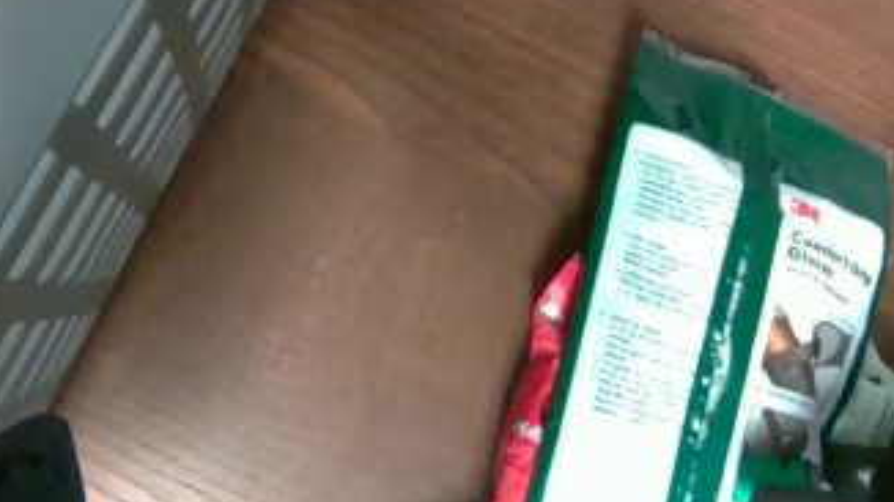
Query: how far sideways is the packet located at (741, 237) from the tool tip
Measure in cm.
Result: right 11.1 cm
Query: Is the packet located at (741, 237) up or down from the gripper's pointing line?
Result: down
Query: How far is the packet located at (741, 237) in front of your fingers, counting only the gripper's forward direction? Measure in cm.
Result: 24.0 cm
